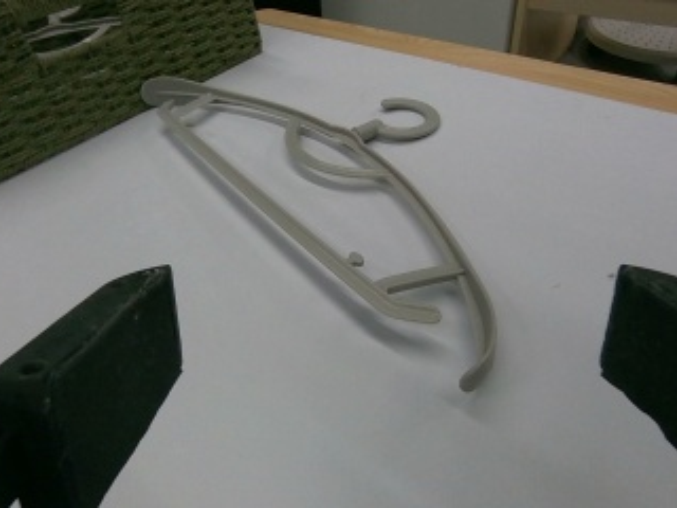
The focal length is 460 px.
Prompt: How far away from the viewer does the basket wall seen at [7, 96] sit?
Response: The basket wall seen at [7, 96] sits about 14.4 in away.

Prompt: How far away from the viewer does the point at [301, 263] sit?
Response: The point at [301, 263] sits about 11.1 in away.

Prompt: How far away from the viewer does the point at [320, 373] sit?
Response: The point at [320, 373] sits about 8.9 in away.

Prompt: How far away from the viewer does the point at [515, 166] sit?
Response: The point at [515, 166] sits about 12.9 in away.

Prompt: How far away from the viewer does the point at [157, 390] sit?
Response: The point at [157, 390] sits about 3.3 in away.

Prompt: How far away from the viewer does the point at [212, 424] sit?
Response: The point at [212, 424] sits about 8.4 in away.

Prompt: is the point at [58, 405] more distant from the lens than the point at [635, 420]
Response: No

Prompt: How long would a straight line from the point at [320, 373] to the basket wall seen at [7, 96] be?
Response: Straight line: 13.5 in.

